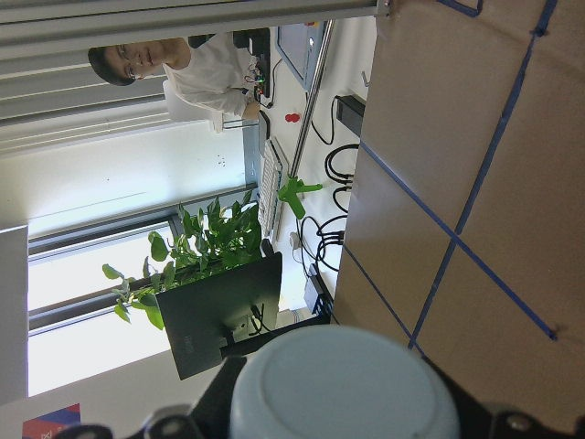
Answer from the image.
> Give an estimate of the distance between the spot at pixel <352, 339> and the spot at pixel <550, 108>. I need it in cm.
Best guess: 35.5 centimetres.
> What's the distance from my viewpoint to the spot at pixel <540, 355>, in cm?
46.4 centimetres.
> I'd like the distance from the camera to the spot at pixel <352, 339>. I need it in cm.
It's about 13.0 centimetres away.
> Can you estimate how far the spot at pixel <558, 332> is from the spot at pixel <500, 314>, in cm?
Just about 7.5 centimetres.
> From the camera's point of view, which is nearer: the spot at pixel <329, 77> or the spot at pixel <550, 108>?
It looks like the spot at pixel <550, 108> is nearer.
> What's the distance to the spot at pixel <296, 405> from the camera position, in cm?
It's roughly 10.7 centimetres from the lens.
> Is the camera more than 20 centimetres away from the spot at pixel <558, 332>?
Yes.
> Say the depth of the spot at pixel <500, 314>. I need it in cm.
The camera is 50.5 centimetres from the spot at pixel <500, 314>.
